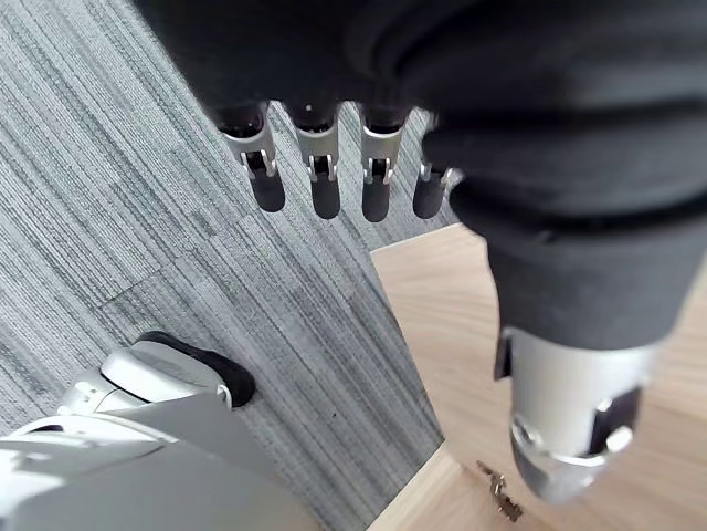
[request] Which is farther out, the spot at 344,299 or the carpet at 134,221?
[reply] The spot at 344,299
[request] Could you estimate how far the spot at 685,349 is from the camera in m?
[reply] Approx. 0.223 m
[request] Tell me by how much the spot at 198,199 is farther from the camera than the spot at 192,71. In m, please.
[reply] Approx. 0.476 m
